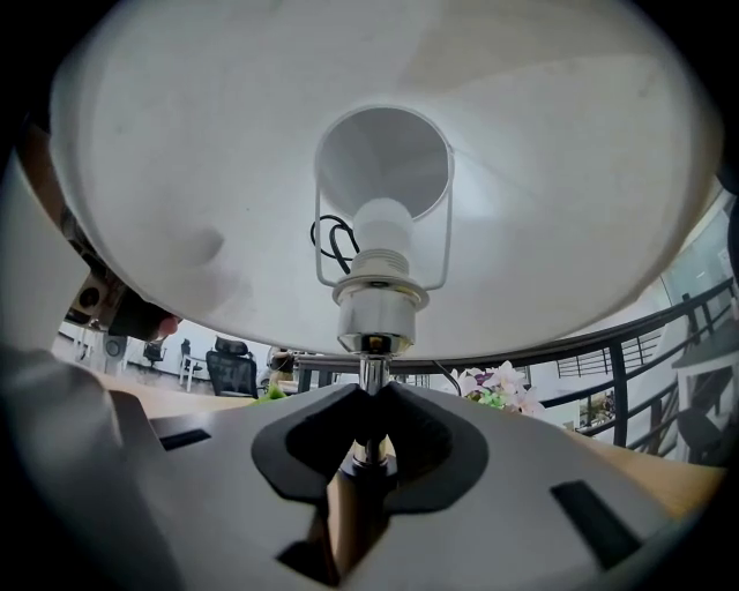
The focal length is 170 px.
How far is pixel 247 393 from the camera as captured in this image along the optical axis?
1256mm
